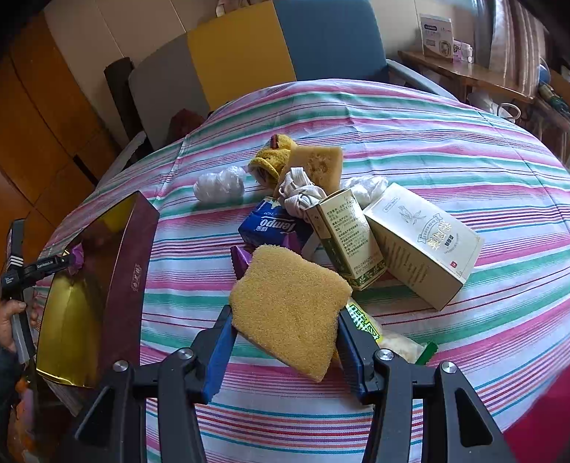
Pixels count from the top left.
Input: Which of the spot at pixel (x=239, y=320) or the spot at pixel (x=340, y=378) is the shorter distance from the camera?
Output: The spot at pixel (x=239, y=320).
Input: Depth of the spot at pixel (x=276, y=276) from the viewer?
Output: About 11.1 cm.
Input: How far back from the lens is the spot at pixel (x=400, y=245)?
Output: About 14.9 cm.
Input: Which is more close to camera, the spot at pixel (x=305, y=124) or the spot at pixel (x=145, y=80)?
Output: The spot at pixel (x=305, y=124).
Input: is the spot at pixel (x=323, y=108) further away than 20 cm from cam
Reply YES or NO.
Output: YES.
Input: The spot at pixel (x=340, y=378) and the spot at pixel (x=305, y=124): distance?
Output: About 36.2 cm.
